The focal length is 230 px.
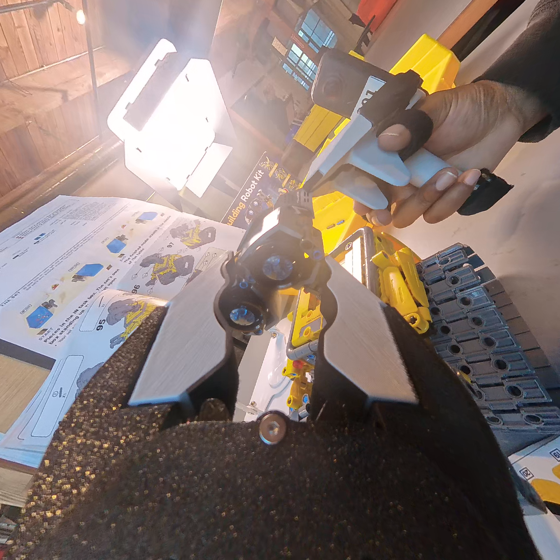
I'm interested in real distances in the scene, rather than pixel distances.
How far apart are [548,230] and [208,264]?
363 millimetres

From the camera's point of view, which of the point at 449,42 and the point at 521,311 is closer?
the point at 521,311

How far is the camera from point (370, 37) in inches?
92.09

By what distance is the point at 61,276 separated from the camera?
324mm

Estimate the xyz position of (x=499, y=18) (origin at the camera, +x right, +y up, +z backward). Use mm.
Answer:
(394, 470, -422)

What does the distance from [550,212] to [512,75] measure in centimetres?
11.3

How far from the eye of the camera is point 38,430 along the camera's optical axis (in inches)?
8.34

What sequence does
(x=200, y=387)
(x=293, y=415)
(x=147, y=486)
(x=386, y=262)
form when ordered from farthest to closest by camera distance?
(x=293, y=415) > (x=386, y=262) > (x=200, y=387) > (x=147, y=486)

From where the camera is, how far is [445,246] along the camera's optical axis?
0.838ft

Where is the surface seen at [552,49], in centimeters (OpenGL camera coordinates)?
(19.9, 16.8, -17.1)

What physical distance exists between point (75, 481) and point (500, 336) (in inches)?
6.84

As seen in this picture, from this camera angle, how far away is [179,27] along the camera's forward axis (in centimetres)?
315.3

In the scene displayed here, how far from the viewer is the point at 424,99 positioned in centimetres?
18.5

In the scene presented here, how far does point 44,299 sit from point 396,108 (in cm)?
43.5

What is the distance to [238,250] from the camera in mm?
134

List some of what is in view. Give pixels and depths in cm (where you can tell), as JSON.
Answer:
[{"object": "dark kit box", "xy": [254, 194], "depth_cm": 66.8}, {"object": "bright white panel", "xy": [172, 121]}, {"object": "open instruction booklet", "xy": [91, 257], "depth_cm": 34.9}]

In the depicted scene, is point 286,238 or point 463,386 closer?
point 463,386

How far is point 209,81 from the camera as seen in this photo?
0.51 m
